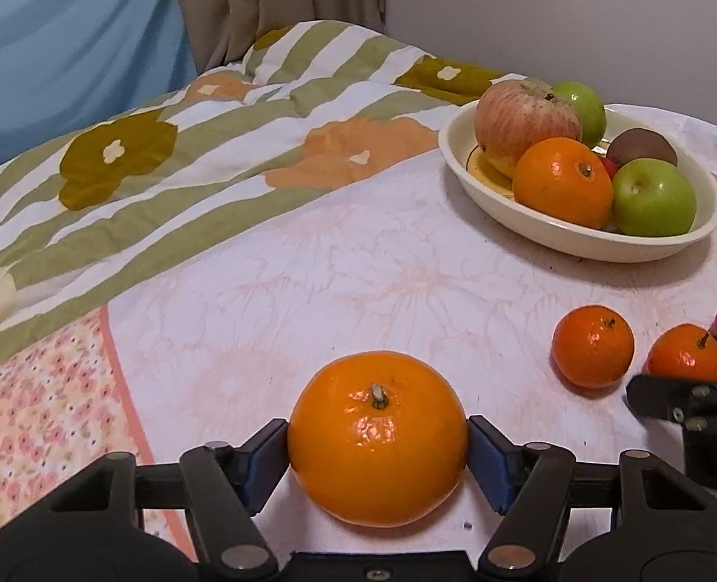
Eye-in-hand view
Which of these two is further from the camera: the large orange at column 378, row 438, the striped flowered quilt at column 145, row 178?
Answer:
The striped flowered quilt lies farther out.
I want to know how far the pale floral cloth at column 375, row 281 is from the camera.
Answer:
Around 24 centimeters.
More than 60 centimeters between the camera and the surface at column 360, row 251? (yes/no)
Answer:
No
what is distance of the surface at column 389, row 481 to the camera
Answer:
It's about 12 centimeters away.
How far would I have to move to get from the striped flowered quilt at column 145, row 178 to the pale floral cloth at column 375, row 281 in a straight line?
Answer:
62 centimeters or so.
